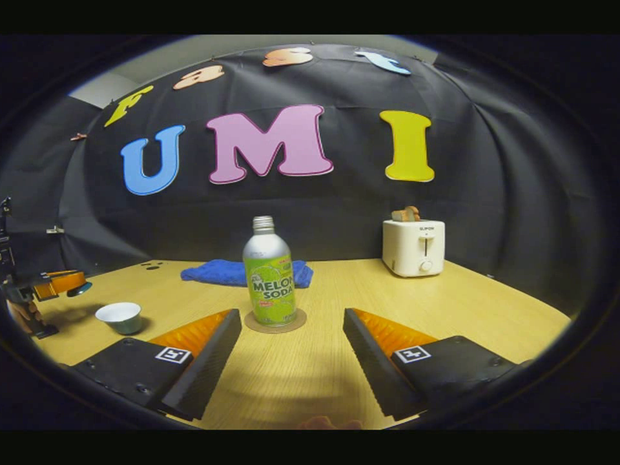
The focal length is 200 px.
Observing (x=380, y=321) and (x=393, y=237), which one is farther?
(x=393, y=237)

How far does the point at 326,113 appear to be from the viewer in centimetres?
46.3

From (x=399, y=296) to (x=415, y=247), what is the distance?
14.1 centimetres

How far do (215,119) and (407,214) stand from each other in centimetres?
64.6

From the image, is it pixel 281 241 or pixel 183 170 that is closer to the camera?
pixel 281 241

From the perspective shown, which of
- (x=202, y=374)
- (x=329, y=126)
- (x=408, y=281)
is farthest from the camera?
(x=329, y=126)

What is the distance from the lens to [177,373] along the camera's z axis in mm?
41

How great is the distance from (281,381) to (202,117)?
750 mm

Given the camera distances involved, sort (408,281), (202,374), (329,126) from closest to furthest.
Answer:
(202,374) → (408,281) → (329,126)

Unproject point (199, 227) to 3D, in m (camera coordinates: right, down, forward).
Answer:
(-0.355, -0.025, 0.562)

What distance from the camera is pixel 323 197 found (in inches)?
21.38

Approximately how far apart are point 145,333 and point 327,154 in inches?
24.14

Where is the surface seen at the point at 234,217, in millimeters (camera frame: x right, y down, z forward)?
(-225, -55, 554)

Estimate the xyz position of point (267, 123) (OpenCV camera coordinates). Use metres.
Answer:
(-0.113, -0.367, 0.468)

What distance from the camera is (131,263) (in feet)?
1.80

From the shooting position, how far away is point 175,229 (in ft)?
1.84

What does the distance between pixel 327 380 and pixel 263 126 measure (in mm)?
633

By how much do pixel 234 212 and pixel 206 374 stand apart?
545 mm

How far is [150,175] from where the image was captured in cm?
48.4

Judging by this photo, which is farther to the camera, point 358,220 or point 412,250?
point 358,220

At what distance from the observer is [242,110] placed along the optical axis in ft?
1.47

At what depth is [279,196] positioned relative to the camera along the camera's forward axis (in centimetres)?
53.9

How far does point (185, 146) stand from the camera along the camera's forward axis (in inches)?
18.48
